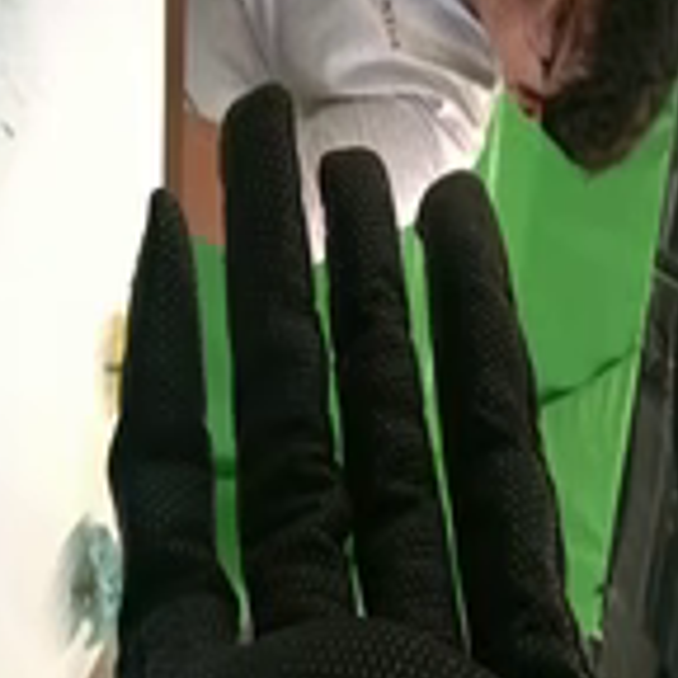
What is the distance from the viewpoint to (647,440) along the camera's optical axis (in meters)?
2.877

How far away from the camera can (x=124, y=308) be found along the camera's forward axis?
39.1cm

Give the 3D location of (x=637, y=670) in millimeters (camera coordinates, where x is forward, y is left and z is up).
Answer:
(2730, -1604, -1002)

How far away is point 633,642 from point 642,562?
0.252 meters

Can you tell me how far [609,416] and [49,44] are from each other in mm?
1608

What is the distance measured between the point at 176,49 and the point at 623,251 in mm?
1430

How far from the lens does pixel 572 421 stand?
1.555 meters

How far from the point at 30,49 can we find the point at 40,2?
1.6 cm

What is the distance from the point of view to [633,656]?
2.779 meters

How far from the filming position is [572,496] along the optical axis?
1.569 metres

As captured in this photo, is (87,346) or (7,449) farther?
(87,346)

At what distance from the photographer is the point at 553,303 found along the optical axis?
1533 mm

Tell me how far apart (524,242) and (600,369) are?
0.318 metres

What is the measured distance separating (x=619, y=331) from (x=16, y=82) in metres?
1.615

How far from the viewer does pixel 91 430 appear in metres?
0.349

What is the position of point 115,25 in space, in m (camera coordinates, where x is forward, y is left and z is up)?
(0.357, 0.146, 0.115)

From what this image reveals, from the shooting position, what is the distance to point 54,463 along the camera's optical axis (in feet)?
0.996

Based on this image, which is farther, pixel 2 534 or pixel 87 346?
pixel 87 346

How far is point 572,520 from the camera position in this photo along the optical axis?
61.94 inches

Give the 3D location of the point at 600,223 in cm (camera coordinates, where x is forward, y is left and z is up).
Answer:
(151.5, -76.0, 18.8)
